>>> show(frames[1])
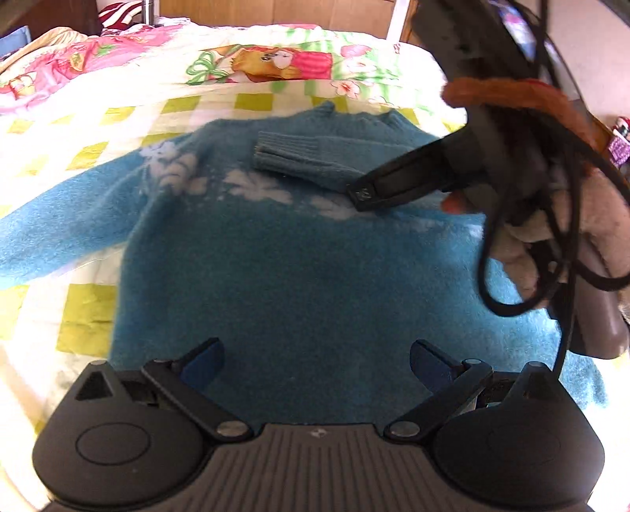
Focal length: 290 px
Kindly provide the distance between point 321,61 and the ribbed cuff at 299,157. Close to 357 millimetres.
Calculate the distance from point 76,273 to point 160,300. It comes to 93 millimetres.
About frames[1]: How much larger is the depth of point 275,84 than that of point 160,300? Point 275,84 is farther by 221 millimetres.
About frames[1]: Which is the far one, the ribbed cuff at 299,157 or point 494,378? I think the ribbed cuff at 299,157.
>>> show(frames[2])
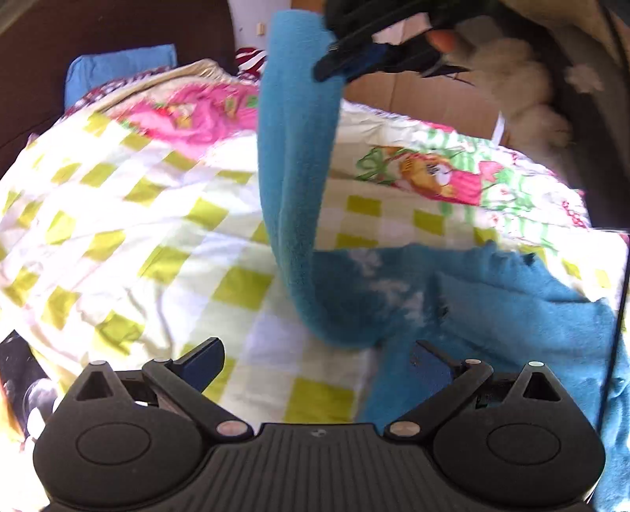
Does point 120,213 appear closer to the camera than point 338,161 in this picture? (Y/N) Y
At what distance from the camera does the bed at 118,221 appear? Close to 335 millimetres.
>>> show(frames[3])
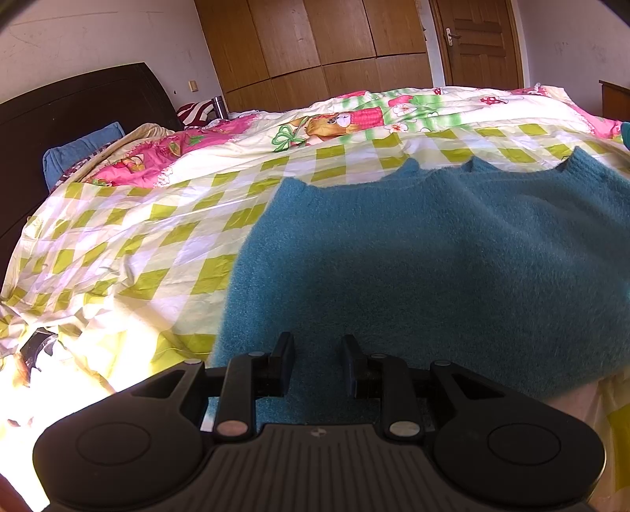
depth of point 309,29 Around 1608 millimetres.
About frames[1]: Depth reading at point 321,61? Close to 432 millimetres.
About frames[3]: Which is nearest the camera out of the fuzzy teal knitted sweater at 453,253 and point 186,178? the fuzzy teal knitted sweater at 453,253
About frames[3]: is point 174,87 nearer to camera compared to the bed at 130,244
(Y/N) N
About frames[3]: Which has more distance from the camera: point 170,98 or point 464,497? Farther: point 170,98
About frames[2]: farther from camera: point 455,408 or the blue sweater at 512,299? It's the blue sweater at 512,299.
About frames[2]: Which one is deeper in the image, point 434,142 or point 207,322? Point 434,142 is further away.
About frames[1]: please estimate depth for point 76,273 About 171 millimetres.
